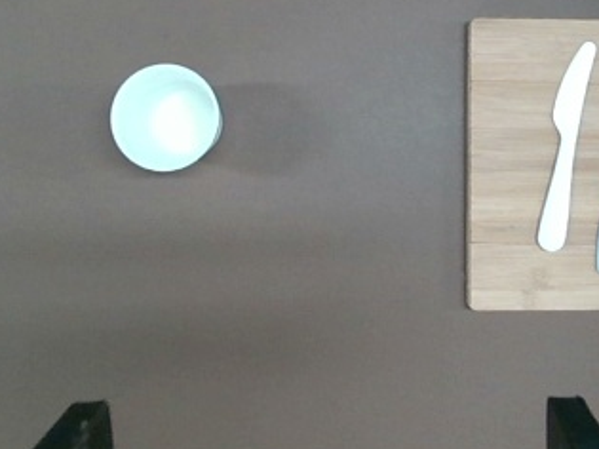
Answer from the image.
* **the point at (96, 280) depth from viewpoint:** 0.624 m
* **depth of the point at (158, 69):** 0.533 m
* **sensor-to-point at (63, 368) distance:** 0.631 m
* **camera-to-point at (449, 366) distance:** 0.611 m
* **distance the point at (63, 368) to the point at (449, 366):** 0.313 m
* **range the point at (96, 280) to the point at (158, 69):** 0.191 m
